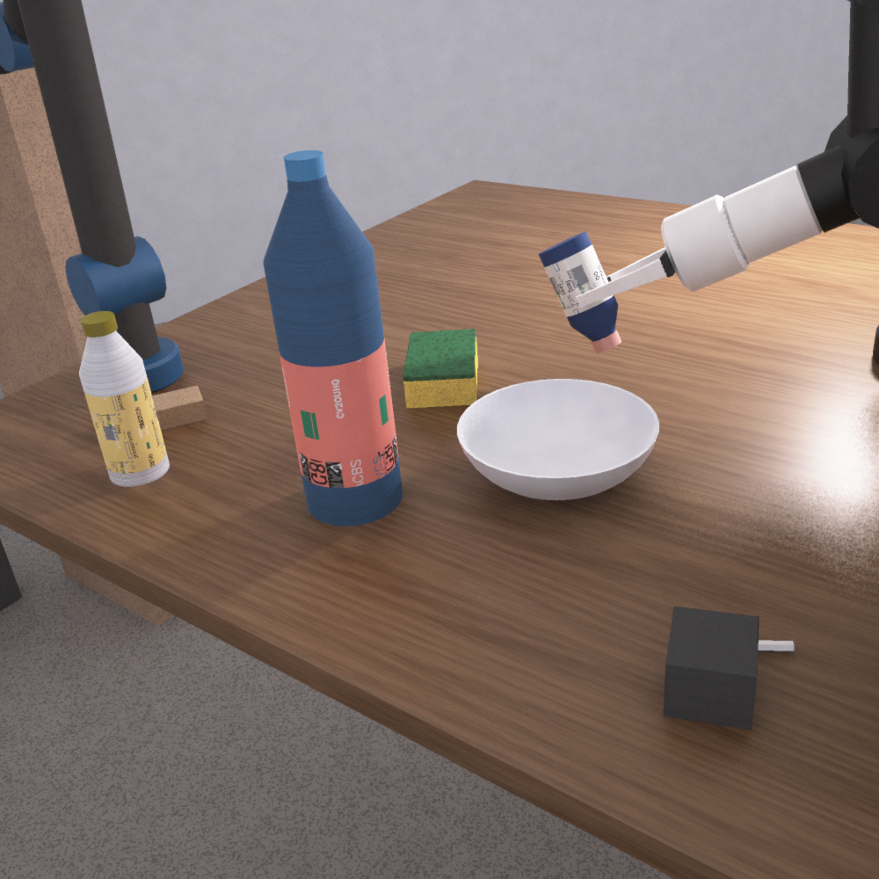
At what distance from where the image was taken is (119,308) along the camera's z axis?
42.18 inches

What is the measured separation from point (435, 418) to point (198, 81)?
2857mm

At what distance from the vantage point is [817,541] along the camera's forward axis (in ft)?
2.554

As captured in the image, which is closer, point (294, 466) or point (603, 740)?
point (603, 740)

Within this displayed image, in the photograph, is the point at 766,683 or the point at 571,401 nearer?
the point at 766,683

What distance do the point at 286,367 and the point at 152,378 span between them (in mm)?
370

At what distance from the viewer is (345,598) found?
76.6 cm

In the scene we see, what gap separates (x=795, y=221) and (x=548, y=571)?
41.7cm

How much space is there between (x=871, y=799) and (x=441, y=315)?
0.811 m

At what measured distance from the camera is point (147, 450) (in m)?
0.930

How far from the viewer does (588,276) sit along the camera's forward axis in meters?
1.003

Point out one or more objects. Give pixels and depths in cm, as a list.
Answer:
- bottle [120, 404]: 89.8 cm
- box [179, 408]: 103.0 cm

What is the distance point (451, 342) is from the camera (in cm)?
107.6

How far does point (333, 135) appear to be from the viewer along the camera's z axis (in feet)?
12.023

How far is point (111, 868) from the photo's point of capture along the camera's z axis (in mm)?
1656

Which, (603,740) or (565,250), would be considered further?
(565,250)

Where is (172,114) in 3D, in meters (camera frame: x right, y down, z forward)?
(-0.949, -1.155, 3.461)

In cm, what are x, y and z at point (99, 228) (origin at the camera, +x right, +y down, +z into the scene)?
(-35.9, -22.3, 102.8)
